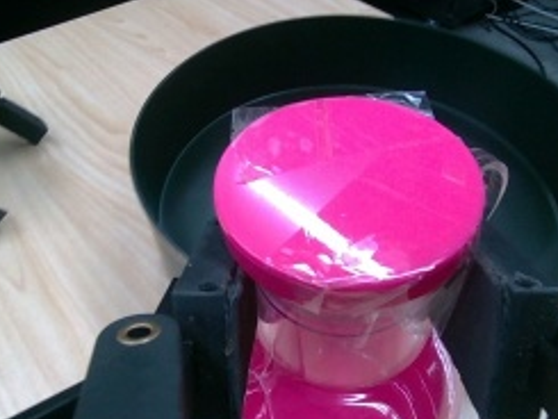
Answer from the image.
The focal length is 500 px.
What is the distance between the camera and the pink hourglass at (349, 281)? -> 6.7 cm
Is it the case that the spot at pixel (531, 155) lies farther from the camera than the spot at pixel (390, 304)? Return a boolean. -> true
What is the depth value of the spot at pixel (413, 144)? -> 8.5 cm
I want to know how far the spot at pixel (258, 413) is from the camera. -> 9.7 cm
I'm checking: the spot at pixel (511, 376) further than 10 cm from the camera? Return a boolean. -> false
